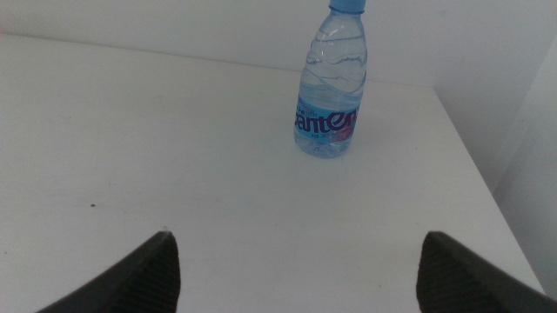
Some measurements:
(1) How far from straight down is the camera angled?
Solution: approximately 56 deg
